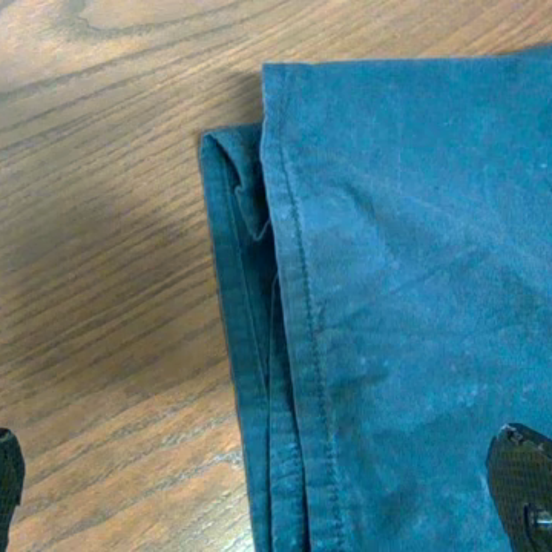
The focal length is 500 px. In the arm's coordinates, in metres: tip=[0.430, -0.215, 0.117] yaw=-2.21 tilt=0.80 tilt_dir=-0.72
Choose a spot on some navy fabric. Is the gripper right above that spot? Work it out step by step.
Navy fabric: pixel (476, 209)
Where the gripper would land: (229, 454)
Error right in the image ≈ 0.122 m
Error up in the image ≈ 0.118 m
Image right, in the arm's axes = (cos(yaw), sin(yaw)) = (cos(-2.21), sin(-2.21)) = (-0.597, -0.803)
Image up, in the arm's axes = (-sin(yaw), cos(yaw)) = (0.803, -0.597)
Move = error right × image right + error up × image up = 0.122 × (-0.597, -0.803) + 0.118 × (0.803, -0.597) = (0.022, -0.168) m
New position = tip + move = (0.430, -0.215) + (0.022, -0.168) = (0.452, -0.383) m
Length of the move = √(0.022² + (-0.168)²) = 0.169 m
Lined up (within 0.02 m)? 0.169 ≥ 0.02, so no
